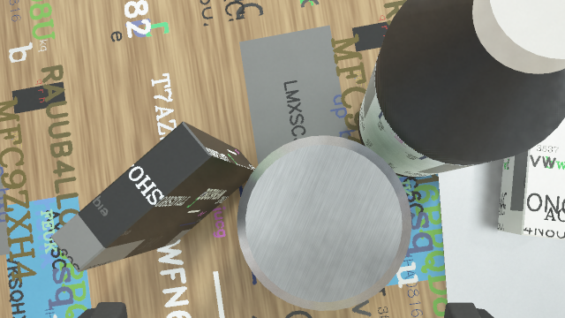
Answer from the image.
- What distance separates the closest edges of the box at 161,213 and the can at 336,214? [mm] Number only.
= 16
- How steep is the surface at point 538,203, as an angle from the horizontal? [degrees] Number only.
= 0
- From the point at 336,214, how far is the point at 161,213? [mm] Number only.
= 76
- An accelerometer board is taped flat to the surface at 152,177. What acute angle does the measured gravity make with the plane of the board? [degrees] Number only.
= 90
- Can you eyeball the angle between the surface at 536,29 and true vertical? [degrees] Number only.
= 90
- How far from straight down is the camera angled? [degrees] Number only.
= 7
